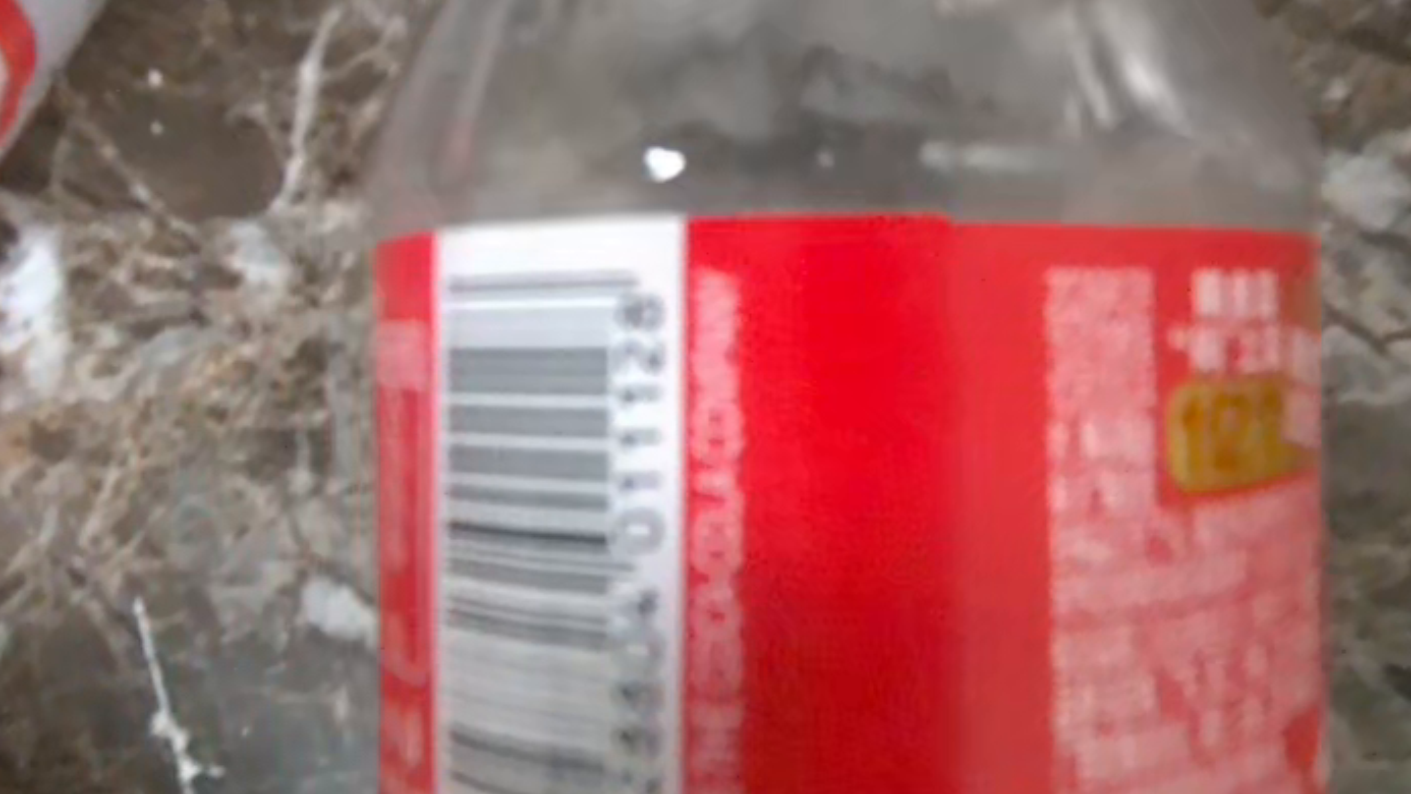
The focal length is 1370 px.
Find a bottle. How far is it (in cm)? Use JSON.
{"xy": [845, 194], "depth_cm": 6.3}
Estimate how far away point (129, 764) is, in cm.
13.7
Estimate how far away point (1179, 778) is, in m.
0.066
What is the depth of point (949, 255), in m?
0.062
